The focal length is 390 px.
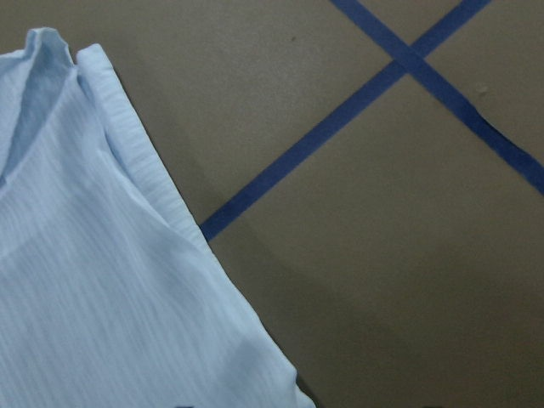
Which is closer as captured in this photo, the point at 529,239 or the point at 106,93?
the point at 529,239

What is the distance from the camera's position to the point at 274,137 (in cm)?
20.6

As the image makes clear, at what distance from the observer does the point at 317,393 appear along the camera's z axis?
0.178m

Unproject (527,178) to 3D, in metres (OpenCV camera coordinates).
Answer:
(0.115, -0.011, 0.177)

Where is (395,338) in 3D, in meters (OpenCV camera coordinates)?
(0.055, 0.061, 0.176)

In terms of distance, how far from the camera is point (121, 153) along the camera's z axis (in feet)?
0.674

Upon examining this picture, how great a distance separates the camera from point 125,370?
0.191 m

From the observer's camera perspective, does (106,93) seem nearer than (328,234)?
No

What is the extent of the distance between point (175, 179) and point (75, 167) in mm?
58

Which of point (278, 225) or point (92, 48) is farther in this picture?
point (92, 48)

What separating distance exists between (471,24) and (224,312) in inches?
7.30

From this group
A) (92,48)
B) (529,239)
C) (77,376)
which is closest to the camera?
(529,239)

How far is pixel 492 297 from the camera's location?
0.562 ft

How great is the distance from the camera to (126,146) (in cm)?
20.4

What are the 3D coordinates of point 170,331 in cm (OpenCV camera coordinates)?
(-4.9, 6.1, 18.7)

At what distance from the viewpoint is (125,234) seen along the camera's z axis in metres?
0.202

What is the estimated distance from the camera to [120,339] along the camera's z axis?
0.194 meters

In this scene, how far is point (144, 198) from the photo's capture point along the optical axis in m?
0.198

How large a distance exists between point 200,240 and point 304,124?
80 mm

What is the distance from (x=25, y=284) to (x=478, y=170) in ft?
0.791

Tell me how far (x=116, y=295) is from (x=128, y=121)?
9.0cm

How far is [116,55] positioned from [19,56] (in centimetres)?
5.3

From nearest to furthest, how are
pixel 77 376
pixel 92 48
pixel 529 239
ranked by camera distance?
pixel 529 239
pixel 77 376
pixel 92 48
